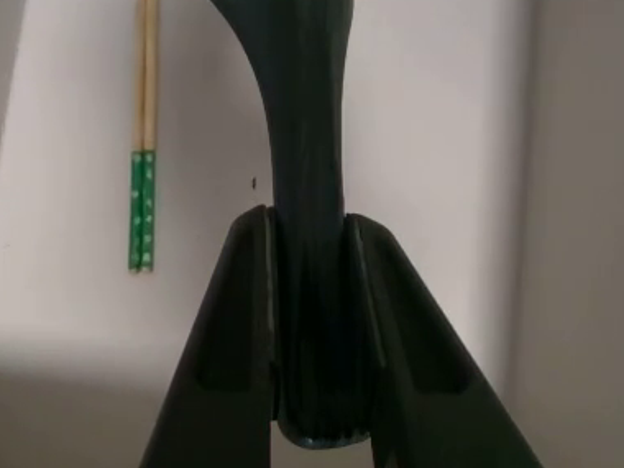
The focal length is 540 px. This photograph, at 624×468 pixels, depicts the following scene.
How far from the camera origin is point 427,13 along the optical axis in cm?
35.0

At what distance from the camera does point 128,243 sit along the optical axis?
1.035ft

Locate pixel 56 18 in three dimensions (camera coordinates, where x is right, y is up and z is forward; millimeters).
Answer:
(-160, 135, 325)

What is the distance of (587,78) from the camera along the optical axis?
0.275 meters

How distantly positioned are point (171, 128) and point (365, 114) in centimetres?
12.1

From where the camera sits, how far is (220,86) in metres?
0.333

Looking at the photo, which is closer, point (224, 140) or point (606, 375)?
point (606, 375)

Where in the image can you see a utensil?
(298, 81)

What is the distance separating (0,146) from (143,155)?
8.6 cm

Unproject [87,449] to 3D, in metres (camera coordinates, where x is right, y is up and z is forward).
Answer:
(-0.130, -0.125, 0.300)

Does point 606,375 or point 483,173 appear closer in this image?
point 606,375

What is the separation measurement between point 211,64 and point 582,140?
21.4cm

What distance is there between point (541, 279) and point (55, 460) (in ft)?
0.961

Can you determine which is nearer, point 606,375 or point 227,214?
point 606,375

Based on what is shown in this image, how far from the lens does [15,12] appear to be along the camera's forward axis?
311 mm

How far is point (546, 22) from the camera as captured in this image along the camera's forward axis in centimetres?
32.1

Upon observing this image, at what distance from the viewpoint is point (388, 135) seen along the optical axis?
33.9 cm

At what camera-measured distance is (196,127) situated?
0.330 m
